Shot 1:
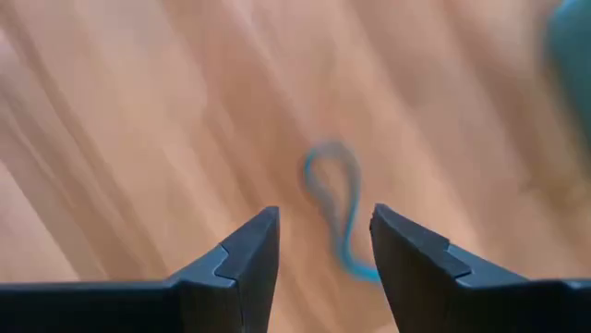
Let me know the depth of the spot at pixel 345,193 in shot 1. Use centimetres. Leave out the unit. 18.1
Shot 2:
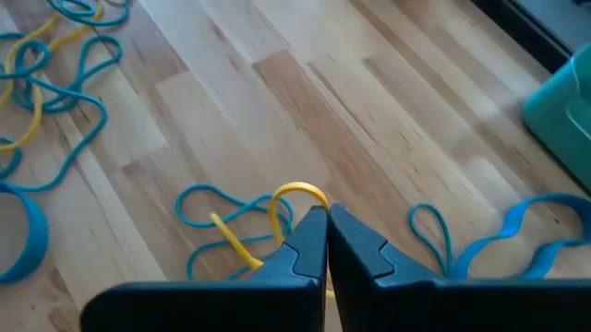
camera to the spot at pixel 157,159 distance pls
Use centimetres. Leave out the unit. 20.2
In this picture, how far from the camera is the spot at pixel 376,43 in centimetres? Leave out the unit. 28.5
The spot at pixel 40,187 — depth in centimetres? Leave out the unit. 17.9
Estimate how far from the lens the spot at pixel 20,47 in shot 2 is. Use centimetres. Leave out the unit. 21.3
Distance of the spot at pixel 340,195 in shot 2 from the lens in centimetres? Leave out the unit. 21.7
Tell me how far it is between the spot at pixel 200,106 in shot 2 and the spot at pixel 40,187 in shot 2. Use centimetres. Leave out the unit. 11.0
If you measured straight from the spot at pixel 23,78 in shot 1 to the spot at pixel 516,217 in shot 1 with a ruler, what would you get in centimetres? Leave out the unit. 31.1
